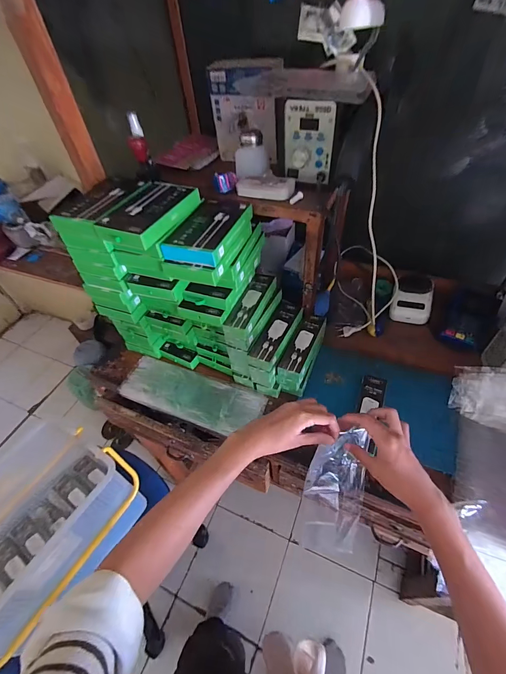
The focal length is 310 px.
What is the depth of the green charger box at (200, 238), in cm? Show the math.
Edge pixels: (178, 264), (239, 203)
Physical size ≈ 14.2 cm
Size in pixels = √((239 − 178)² + (264 − 203)²) = 86 px
Depth = focal length × physical size / size in pixels = 310 × 14.2 / 86 = 51.2 cm
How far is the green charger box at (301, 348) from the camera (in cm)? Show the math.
Edge pixels: (319, 317), (285, 384)
Physical size ≈ 15.4 cm
Size in pixels = √((319 − 285)² + (384 − 317)²) = 75 px
Depth = focal length × physical size / size in pixels = 310 × 15.4 / 75 = 63.7 cm
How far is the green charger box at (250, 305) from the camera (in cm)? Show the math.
Edge pixels: (270, 275), (229, 341)
Physical size ≈ 15.1 cm
Size in pixels = √((270 − 229)² + (341 − 275)²) = 78 px
Depth = focal length × physical size / size in pixels = 310 × 15.1 / 78 = 60.0 cm
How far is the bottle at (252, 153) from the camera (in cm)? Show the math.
Edge pixels: (251, 128), (251, 178)
Physical size ≈ 9.2 cm
Size in pixels = 178 − 128 = 50 px
Depth = focal length × physical size / size in pixels = 310 × 9.2 / 50 = 57.0 cm
